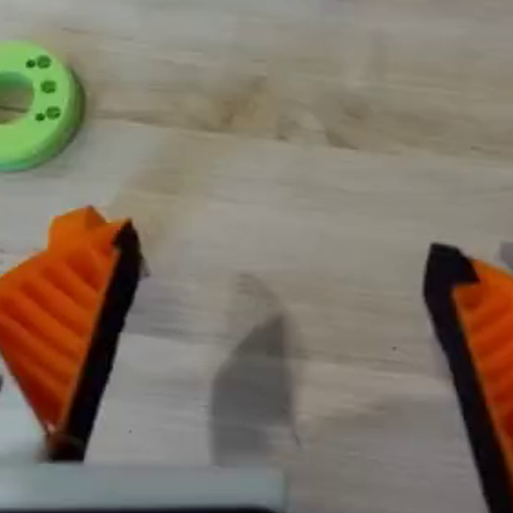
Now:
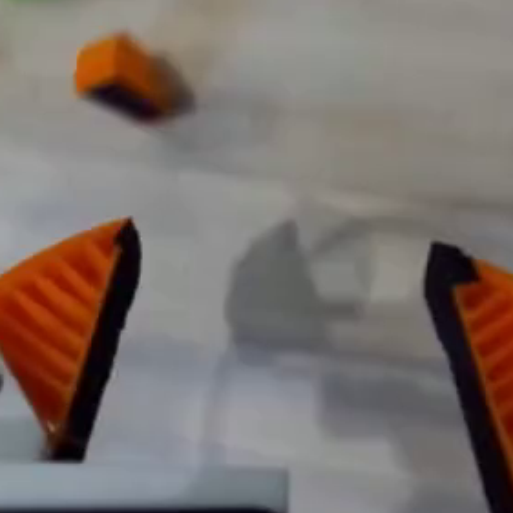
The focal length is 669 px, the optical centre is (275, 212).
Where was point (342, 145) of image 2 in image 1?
[279, 307]
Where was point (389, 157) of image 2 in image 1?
[321, 319]
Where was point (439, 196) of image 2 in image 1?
[365, 353]
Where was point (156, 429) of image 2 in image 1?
out of view
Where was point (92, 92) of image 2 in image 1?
hidden
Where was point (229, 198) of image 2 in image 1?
[176, 355]
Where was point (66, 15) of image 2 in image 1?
[37, 191]
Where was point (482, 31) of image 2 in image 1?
[396, 214]
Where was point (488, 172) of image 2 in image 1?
[406, 332]
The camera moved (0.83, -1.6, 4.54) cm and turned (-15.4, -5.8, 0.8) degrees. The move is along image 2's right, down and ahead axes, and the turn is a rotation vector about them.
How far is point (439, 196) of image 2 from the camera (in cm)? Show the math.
In image 1: (365, 353)
Lens distortion: small
Without the rotation = (365, 353) rotated by (15.4, 5.8, -0.8) degrees = (434, 170)
Disparity in y = 170 - 196 = -26 px
Pixels from centre = 170 - 212 = -42 px
Depth = (focal length * move down - pixels from centre * move ahead) / disparity = (669 * (-1.6) - (-42) * 4.54) / (-26) = (-1070.4 - (-190.68)) / (-26) = -879.72 / (-26) = 33.8 cm
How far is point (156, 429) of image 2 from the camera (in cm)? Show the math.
In image 1: out of view, so can't triangulate
Depth ~ 36.1 cm
